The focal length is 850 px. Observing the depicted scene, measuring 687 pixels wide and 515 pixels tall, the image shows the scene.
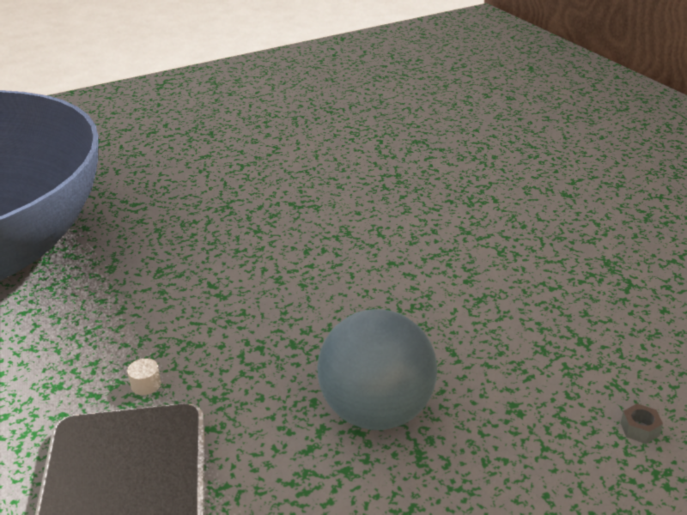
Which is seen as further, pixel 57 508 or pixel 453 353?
pixel 453 353

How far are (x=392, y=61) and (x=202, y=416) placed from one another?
0.476 metres

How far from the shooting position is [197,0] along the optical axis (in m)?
3.459

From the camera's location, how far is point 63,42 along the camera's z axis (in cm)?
309.1

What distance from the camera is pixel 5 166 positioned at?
0.586m

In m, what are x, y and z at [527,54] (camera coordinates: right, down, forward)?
(0.174, -0.191, 0.798)

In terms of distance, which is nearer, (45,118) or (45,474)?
(45,474)

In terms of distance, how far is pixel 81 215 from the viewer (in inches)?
22.64

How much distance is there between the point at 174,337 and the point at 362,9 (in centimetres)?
304.9

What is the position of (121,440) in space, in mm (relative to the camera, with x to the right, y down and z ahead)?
(-104, 85, 395)

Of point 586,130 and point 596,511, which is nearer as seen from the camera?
point 596,511

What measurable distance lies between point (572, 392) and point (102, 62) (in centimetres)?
277.6

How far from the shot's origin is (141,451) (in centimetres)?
39.0

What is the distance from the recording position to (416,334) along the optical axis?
38.9 cm

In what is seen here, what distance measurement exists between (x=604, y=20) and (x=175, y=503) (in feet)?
2.022

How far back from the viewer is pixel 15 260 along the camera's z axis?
1.549ft

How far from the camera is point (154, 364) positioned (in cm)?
43.3

